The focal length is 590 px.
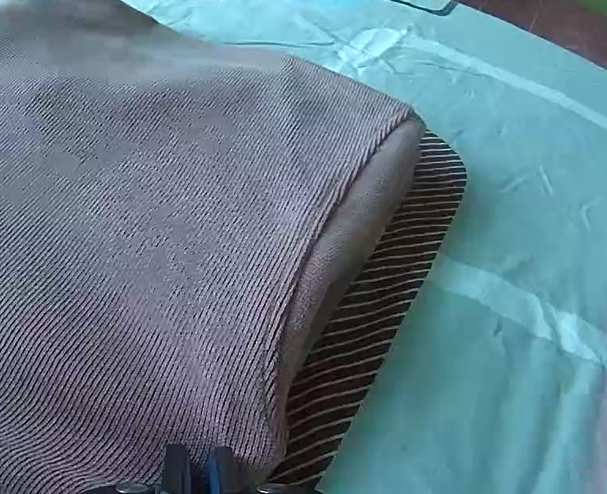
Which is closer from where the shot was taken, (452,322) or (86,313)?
(86,313)

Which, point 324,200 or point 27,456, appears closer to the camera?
point 27,456

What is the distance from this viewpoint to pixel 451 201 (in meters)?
0.223

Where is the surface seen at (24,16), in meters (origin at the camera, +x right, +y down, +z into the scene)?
(-0.122, -0.109, 0.234)

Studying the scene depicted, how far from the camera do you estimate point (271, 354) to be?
0.395ft

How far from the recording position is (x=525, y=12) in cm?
144.3

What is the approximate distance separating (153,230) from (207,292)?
0.026m

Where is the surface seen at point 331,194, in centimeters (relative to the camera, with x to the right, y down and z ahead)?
(0.8, -1.4, 15.8)

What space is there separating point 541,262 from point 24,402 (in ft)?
0.611

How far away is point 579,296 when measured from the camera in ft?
0.677

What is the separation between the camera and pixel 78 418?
0.119m

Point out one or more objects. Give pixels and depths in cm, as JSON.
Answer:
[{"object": "garment", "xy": [58, 216], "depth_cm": 15.9}, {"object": "bed sheet", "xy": [553, 186], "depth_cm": 26.1}]

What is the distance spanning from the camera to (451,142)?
272 millimetres

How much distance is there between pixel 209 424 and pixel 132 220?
6.3 cm

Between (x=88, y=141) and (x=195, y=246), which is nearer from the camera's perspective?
(x=195, y=246)

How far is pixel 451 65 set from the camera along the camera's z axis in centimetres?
34.5

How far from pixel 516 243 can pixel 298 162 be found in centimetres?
10.3

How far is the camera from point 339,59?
0.321 m
